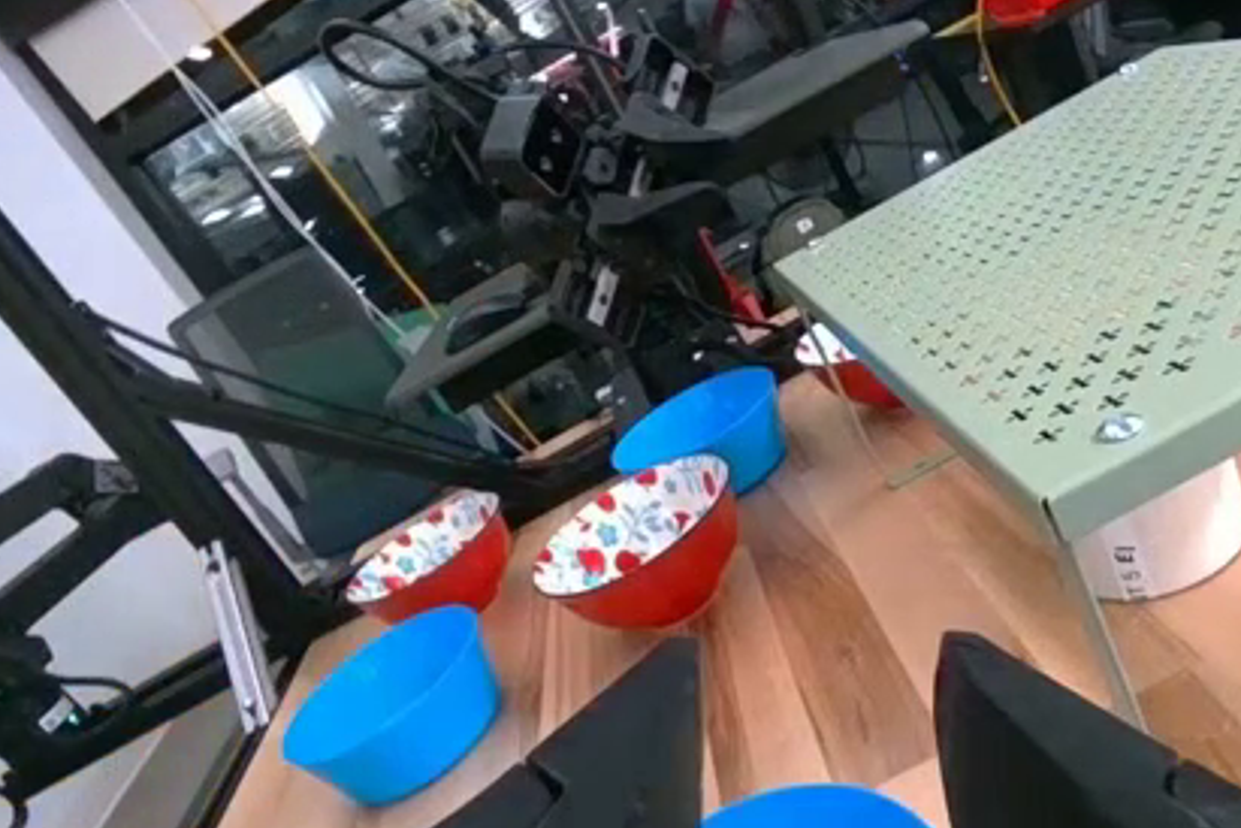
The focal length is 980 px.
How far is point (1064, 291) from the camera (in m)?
0.279
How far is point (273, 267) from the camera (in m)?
2.506
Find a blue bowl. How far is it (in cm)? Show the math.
Location: (400, 726)
Endpoints: (330, 781), (478, 633)
Span in the image = √((478 − 330)² + (781 − 633)²) = 209 px
Physical span ≈ 10.1 cm
Distance = focal length × physical span / span in the image = 980 × 10.1 / 209 = 47.4 cm
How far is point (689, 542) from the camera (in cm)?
47.6
